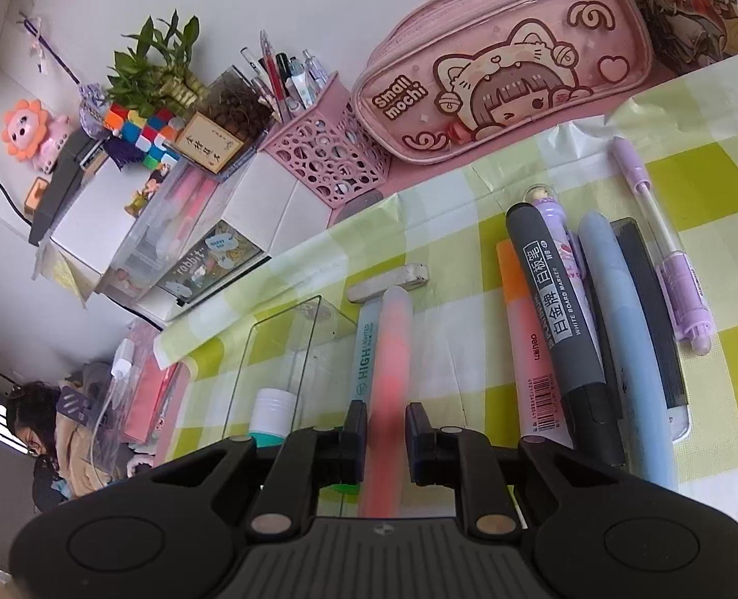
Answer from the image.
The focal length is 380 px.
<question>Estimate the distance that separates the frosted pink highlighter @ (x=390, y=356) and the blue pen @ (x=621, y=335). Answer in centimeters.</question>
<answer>roughly 9.1cm</answer>
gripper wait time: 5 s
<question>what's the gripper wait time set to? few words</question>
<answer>5 s</answer>
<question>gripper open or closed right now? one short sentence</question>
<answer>The gripper is partly open, with a gap between its two black jaws.</answer>
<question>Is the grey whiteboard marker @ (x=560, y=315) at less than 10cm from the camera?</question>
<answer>no</answer>
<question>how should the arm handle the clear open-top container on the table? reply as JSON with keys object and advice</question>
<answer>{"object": "clear open-top container", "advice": "Grip one wall gently, keep it upright and lift slowly so nothing inside tips out."}</answer>
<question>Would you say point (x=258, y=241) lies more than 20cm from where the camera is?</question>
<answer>yes</answer>
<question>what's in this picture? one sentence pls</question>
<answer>A black gripper reaches over a table with a green and white checked cover, with pens and markers laid out on it and a pink cartoon pouch, a pen holder and a plant behind.</answer>
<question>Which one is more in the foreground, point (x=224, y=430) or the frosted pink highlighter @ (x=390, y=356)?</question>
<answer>the frosted pink highlighter @ (x=390, y=356)</answer>
